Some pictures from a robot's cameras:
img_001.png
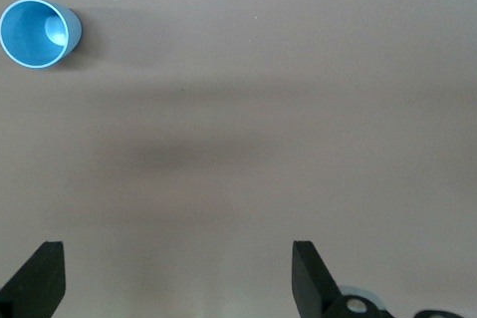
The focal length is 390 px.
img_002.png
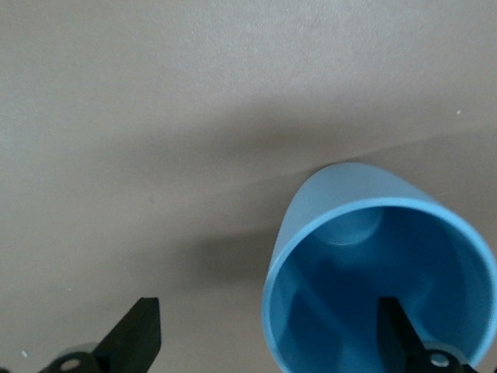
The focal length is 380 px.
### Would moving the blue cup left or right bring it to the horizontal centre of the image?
Left

